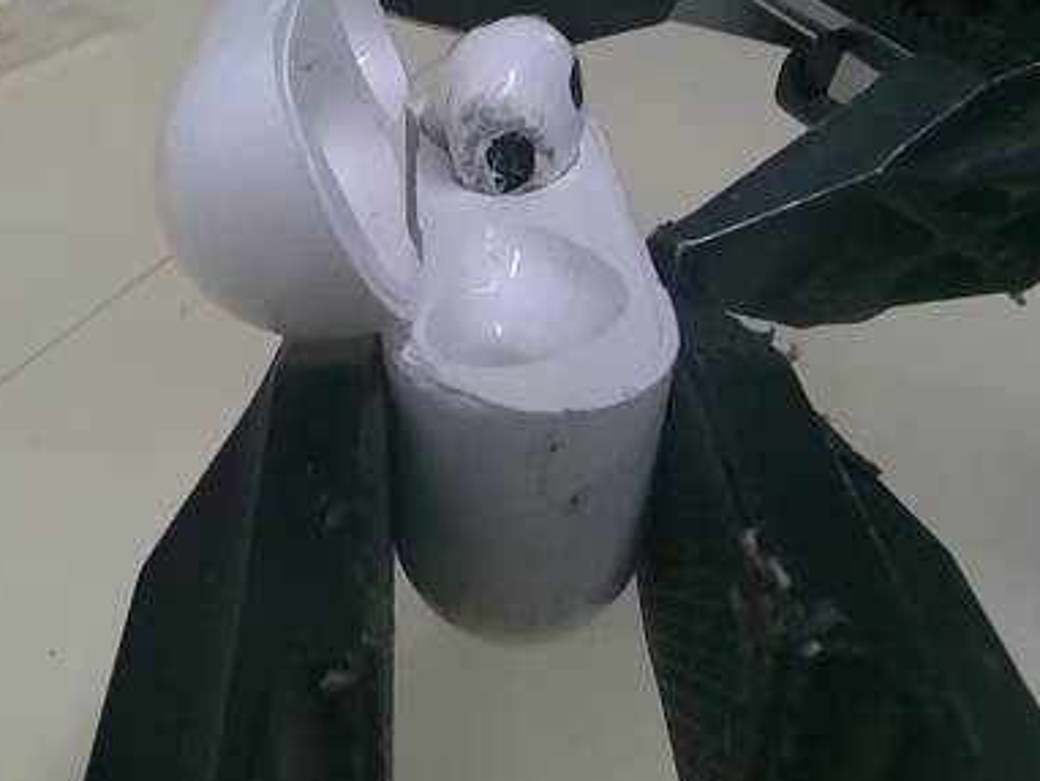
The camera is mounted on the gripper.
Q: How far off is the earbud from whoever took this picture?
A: 8.0 centimeters.
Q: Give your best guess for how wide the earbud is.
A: 1.2 centimeters.
